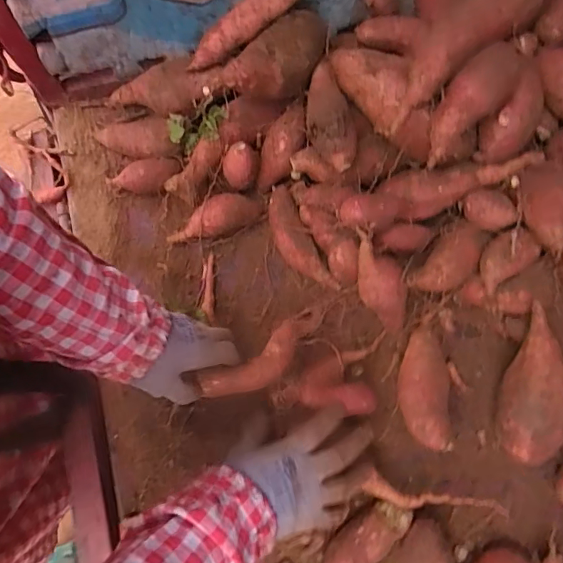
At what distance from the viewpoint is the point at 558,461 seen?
548mm

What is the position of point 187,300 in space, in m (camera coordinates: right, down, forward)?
(-0.114, 0.023, 0.576)

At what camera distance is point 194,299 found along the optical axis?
575 millimetres

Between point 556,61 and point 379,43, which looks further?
point 379,43

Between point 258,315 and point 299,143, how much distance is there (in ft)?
0.700

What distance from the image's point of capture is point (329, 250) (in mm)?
563

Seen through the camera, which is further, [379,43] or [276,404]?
[379,43]

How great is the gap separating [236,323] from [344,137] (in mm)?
247

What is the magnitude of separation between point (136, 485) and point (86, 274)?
0.275 metres

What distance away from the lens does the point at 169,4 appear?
519 millimetres

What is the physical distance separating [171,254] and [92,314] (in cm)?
21.0

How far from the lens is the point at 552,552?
1.624 feet

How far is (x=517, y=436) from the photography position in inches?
20.17

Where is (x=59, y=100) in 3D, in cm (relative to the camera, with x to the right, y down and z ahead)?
(-29.0, -23.6, 61.8)

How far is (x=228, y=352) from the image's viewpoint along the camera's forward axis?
0.499 meters

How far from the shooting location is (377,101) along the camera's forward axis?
53.2cm

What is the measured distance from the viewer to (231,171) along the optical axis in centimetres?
57.2

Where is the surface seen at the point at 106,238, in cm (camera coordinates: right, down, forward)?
(-21.9, -5.4, 59.3)

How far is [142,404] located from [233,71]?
0.383m

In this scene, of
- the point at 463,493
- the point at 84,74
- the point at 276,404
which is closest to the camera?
the point at 276,404

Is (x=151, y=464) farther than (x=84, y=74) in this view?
No

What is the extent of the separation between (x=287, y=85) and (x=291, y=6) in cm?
8.6

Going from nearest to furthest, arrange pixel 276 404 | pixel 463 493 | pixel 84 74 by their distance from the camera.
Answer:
pixel 276 404 → pixel 463 493 → pixel 84 74
